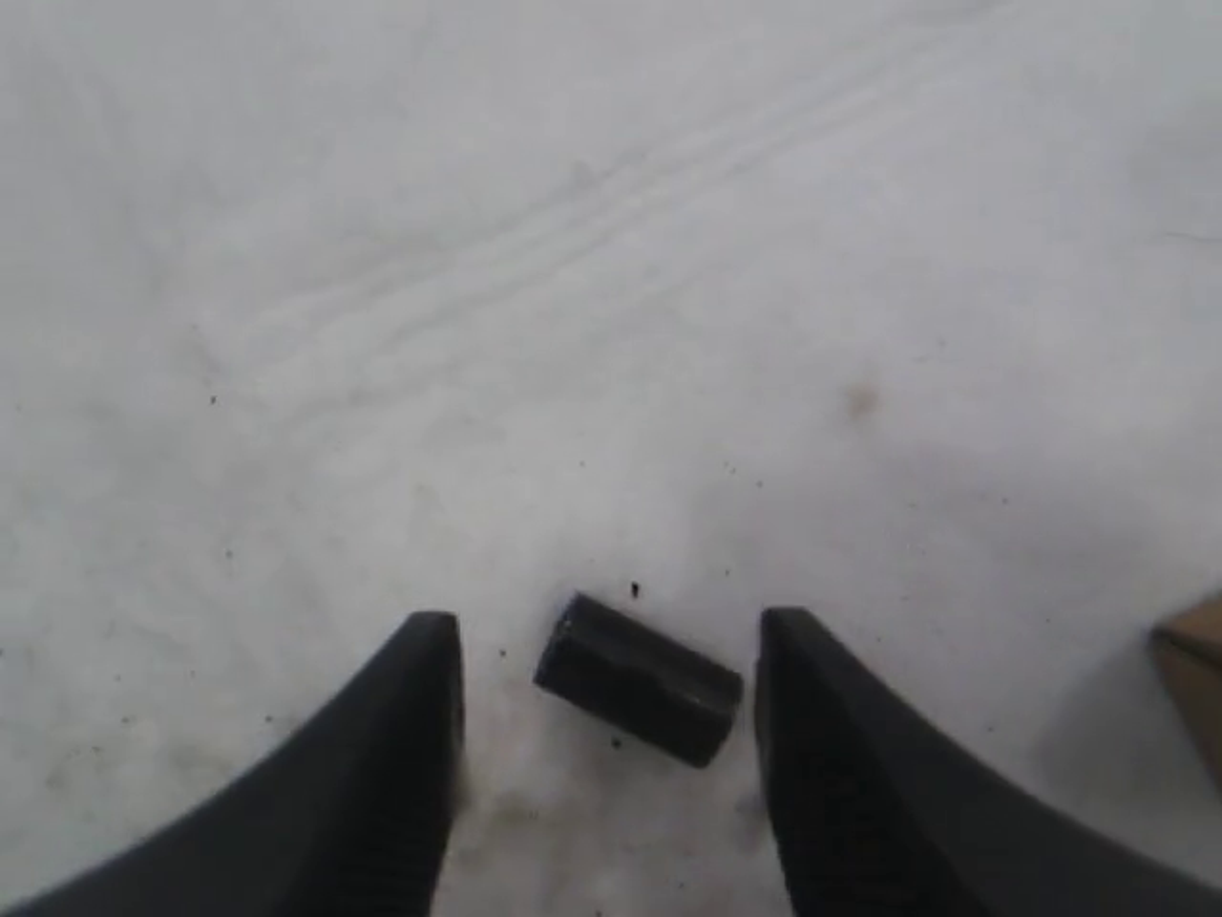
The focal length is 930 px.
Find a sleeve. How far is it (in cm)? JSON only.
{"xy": [638, 681], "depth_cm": 16.5}
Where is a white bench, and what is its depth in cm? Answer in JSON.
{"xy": [571, 228], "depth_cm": 17.6}
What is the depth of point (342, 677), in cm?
17.7
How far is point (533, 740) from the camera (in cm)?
17.7
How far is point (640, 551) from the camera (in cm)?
17.7
